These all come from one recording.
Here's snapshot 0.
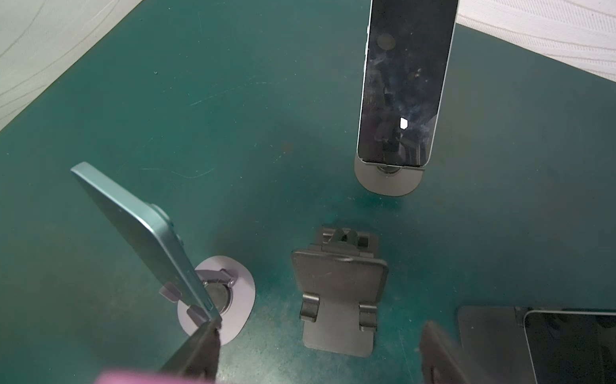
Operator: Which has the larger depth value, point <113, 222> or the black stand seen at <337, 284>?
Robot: The black stand seen at <337, 284> is farther.
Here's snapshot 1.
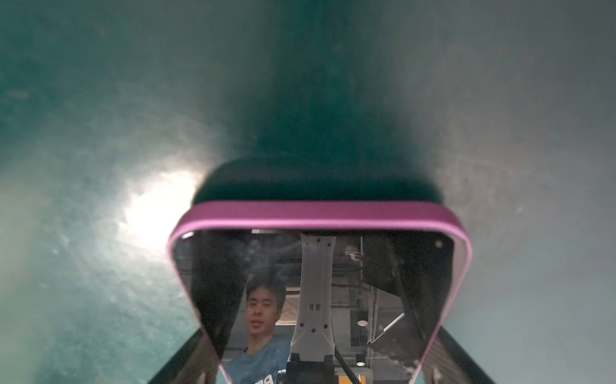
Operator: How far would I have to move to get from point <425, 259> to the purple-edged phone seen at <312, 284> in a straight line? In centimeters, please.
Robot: About 2.9 centimeters.
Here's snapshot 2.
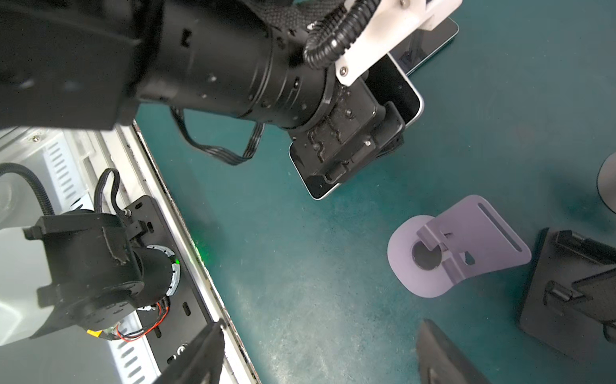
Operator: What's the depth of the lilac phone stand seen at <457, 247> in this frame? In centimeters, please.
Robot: Somewhere near 24.5 centimeters.
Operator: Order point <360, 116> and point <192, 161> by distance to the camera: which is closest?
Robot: Should be point <360, 116>.
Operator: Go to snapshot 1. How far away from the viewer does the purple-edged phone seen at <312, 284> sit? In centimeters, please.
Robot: Around 7.1 centimeters.
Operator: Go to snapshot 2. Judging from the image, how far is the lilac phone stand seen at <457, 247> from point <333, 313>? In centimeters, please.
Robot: About 15.2 centimeters apart.
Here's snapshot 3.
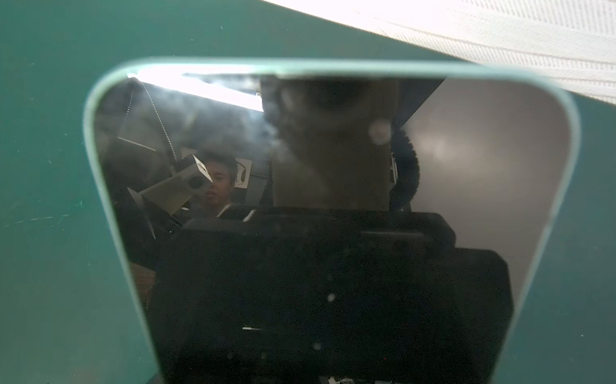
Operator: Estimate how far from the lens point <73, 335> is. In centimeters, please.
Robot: The camera is 17.8 centimeters from point <73, 335>.
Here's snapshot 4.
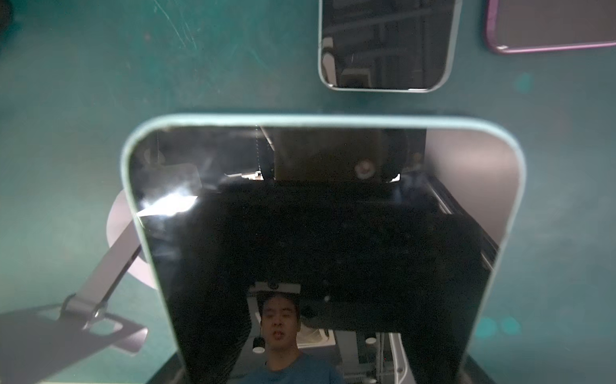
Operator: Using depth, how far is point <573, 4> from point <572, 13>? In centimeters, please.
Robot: Straight line: 0.4 centimeters.
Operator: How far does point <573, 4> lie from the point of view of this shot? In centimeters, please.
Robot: 12.1 centimeters or so.
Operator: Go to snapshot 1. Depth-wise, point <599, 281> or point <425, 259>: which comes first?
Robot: I'd say point <425, 259>.
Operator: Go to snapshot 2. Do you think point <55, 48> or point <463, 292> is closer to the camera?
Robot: point <55, 48>
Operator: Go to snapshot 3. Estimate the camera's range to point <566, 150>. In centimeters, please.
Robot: Roughly 18.8 centimeters from the viewpoint.
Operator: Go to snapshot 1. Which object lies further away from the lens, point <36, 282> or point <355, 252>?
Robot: That's point <36, 282>.
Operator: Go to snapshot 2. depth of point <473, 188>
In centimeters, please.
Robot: The camera is 31.9 centimeters from point <473, 188>.
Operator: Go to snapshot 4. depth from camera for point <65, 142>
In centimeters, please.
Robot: 19.6 centimeters or so.
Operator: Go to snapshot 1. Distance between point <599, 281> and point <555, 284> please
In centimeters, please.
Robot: That's roughly 1.5 centimeters.
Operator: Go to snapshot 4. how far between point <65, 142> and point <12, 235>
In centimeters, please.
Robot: Best guess: 10.0 centimeters.
